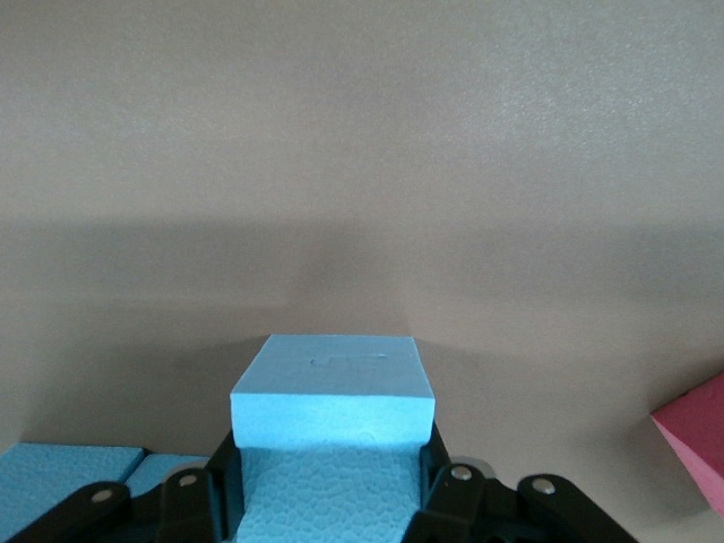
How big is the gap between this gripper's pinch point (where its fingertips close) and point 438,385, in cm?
4.9

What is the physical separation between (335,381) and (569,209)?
0.11 meters

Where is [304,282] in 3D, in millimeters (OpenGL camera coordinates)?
(-24, -4, -176)

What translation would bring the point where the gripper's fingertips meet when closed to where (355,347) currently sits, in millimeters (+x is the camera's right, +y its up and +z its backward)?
(7, 32, -2)

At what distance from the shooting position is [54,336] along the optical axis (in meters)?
0.18

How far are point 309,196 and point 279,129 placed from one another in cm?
2.7

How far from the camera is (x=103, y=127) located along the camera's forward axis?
165mm

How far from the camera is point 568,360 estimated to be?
181mm

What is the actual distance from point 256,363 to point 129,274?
2.86 inches

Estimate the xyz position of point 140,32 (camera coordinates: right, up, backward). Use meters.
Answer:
(-0.081, 0.087, -0.157)

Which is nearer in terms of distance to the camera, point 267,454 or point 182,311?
point 267,454

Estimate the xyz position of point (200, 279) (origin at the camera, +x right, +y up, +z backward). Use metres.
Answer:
(-0.067, -0.003, -0.177)

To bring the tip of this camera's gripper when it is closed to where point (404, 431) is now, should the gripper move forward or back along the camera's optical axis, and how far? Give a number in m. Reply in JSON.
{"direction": "back", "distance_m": 0.039}

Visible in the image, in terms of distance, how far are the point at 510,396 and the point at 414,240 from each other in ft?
0.26

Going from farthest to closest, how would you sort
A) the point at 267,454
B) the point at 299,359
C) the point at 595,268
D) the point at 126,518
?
the point at 595,268 > the point at 299,359 > the point at 267,454 > the point at 126,518

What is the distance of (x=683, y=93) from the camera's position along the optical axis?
15.7cm

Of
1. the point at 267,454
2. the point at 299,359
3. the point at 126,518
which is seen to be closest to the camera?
the point at 126,518

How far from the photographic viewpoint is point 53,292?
0.590 ft

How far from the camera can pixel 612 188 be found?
0.17 m

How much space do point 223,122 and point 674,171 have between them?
0.17 m

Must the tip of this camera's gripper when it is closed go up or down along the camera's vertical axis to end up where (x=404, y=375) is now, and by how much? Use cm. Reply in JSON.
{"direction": "up", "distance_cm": 2.7}

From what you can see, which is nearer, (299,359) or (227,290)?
(299,359)

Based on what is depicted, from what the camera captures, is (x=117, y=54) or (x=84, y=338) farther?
(x=84, y=338)

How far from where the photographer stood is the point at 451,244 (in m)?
0.17

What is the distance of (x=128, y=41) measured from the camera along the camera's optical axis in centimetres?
15.8

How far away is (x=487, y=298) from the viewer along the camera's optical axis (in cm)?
17.6

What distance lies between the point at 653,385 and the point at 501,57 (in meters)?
0.15
